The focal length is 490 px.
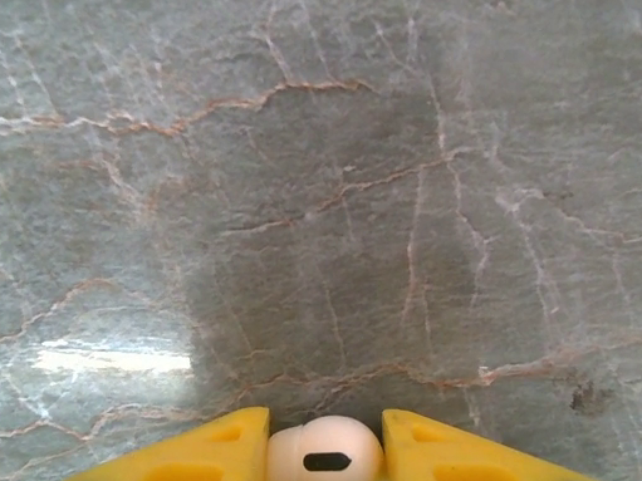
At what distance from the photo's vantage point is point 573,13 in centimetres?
7.2

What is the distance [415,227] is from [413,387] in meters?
0.030

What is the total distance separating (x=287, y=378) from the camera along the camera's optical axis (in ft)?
0.297

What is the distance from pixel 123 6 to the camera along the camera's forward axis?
7.4 centimetres

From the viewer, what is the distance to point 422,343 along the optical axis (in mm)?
88

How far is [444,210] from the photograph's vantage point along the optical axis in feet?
0.265

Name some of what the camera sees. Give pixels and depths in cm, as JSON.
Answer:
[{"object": "small earbud", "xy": [321, 462], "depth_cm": 8.2}, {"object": "table", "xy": [323, 138], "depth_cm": 7.9}]

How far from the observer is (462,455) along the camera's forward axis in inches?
2.81

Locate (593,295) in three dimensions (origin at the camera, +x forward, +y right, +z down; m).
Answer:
(0.084, 0.047, 0.010)

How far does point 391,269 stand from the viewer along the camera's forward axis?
3.31 inches

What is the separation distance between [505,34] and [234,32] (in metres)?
0.041

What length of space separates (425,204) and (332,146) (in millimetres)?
18

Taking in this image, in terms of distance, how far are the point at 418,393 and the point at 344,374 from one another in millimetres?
14

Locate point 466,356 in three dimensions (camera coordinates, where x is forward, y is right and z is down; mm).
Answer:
(88, 26, 21)

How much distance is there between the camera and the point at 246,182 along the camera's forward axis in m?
0.081
